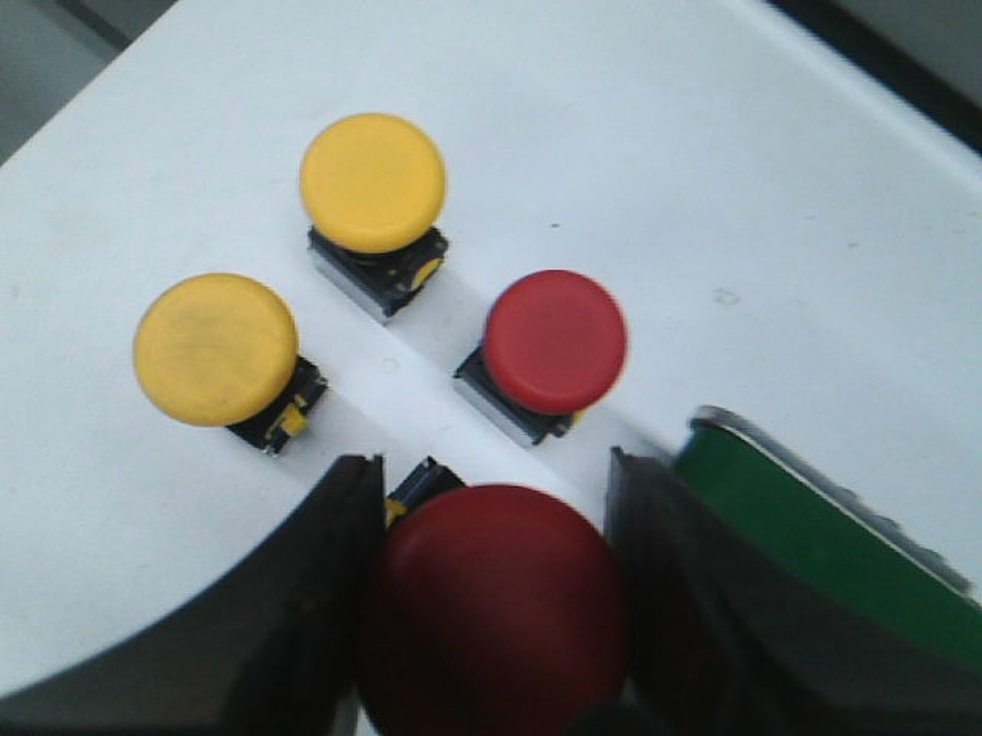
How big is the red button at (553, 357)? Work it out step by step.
Physical span ≈ 3.7 cm
Opposite edges: (553, 270), (553, 413)
Span in pixels = 413 - 270 = 143 px
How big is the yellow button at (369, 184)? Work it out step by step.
Physical span ≈ 3.7 cm
Opposite edges: (301, 184), (444, 184)
Span in pixels = 444 - 301 = 143 px
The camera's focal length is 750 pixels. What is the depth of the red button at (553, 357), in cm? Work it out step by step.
Depth = focal length * physical span / span in pixels = 750 * 3.7 / 143 = 19.4 cm
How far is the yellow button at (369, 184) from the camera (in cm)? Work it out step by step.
Depth = focal length * physical span / span in pixels = 750 * 3.7 / 143 = 19.4 cm
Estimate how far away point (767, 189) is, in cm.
29.6
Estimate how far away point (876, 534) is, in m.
0.195
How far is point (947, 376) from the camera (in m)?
0.286
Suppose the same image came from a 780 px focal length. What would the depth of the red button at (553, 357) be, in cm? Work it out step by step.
Depth = focal length * physical span / span in pixels = 780 * 3.7 / 143 = 20.2 cm
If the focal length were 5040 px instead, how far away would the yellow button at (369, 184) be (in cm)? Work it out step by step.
Depth = focal length * physical span / span in pixels = 5040 * 3.7 / 143 = 130.4 cm
